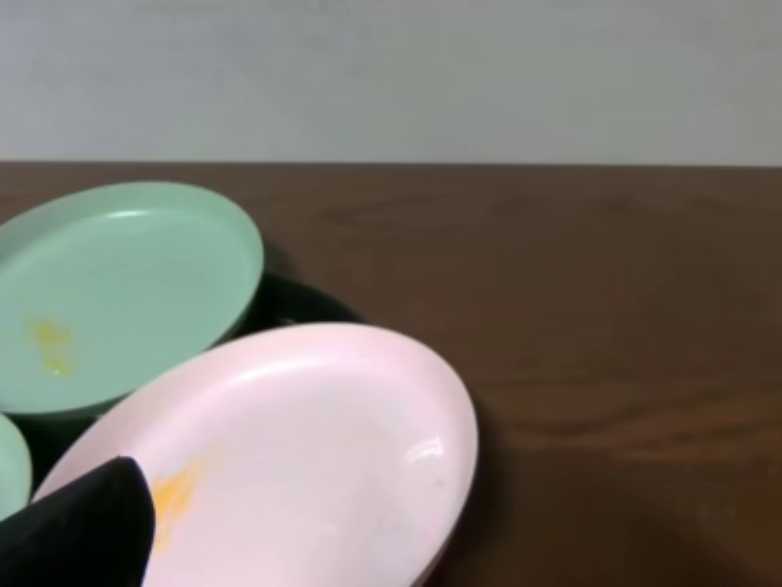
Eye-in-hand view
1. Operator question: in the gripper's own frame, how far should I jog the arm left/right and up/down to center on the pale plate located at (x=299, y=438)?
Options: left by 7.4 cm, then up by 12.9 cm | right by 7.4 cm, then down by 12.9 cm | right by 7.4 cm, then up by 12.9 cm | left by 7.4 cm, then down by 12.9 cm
left by 7.4 cm, then down by 12.9 cm
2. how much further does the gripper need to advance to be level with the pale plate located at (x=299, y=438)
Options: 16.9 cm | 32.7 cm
16.9 cm
